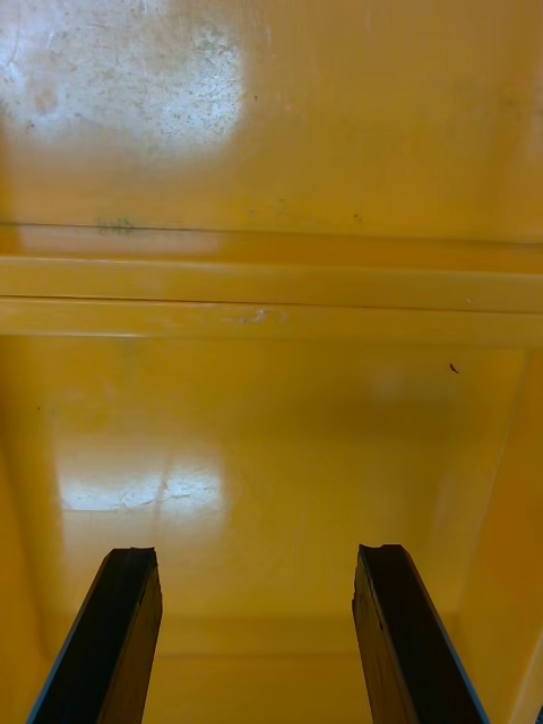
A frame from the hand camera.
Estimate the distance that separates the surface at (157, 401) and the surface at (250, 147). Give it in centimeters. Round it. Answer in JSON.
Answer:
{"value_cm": 14}
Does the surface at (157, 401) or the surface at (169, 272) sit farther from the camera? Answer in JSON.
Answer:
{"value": "surface at (157, 401)"}
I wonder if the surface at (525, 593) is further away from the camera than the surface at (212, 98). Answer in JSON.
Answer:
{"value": true}
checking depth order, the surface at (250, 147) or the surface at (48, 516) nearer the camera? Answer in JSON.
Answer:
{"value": "surface at (250, 147)"}
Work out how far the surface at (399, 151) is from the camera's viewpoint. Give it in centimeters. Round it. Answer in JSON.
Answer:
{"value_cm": 21}
